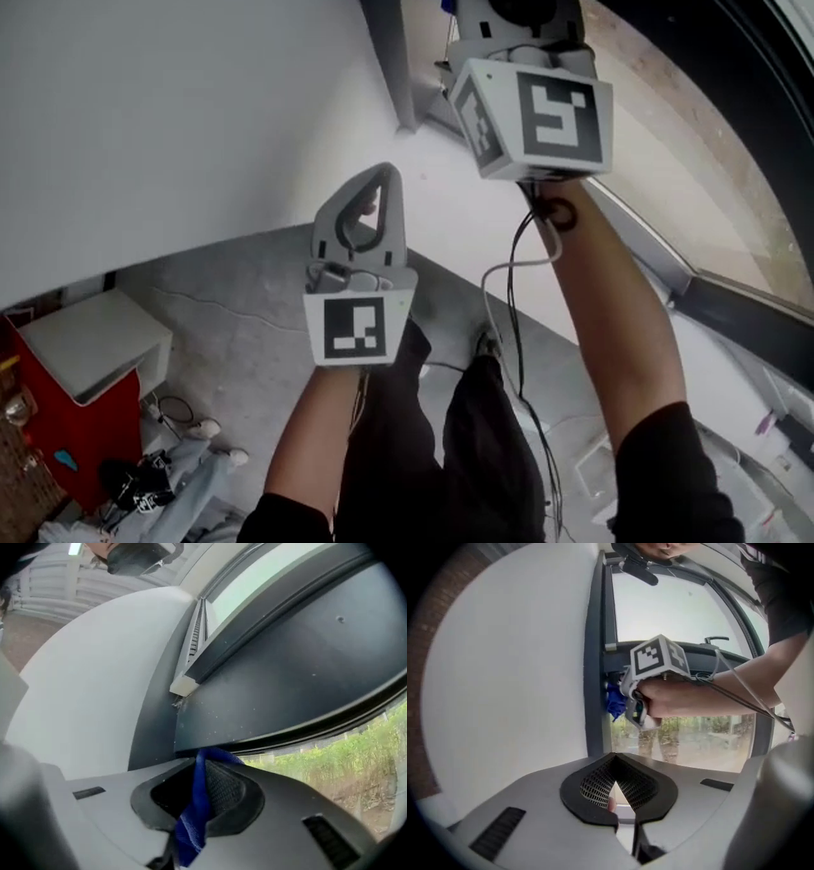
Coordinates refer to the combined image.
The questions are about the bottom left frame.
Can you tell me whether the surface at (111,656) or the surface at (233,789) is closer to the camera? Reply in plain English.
The surface at (233,789) is closest.
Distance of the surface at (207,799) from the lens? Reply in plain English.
Approximately 87 millimetres.
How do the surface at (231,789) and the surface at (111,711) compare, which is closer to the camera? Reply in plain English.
The surface at (231,789), I think.
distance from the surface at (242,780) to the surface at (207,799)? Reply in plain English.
Around 59 millimetres.
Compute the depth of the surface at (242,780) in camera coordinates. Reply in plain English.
Roughly 60 millimetres from the viewpoint.
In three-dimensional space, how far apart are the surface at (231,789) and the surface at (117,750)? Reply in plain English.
Somewhere around 162 millimetres.
